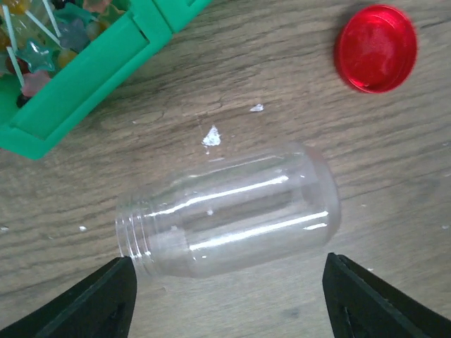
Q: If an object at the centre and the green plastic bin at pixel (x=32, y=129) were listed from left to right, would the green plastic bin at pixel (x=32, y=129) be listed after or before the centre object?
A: Before.
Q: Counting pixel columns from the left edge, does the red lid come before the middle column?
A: No.
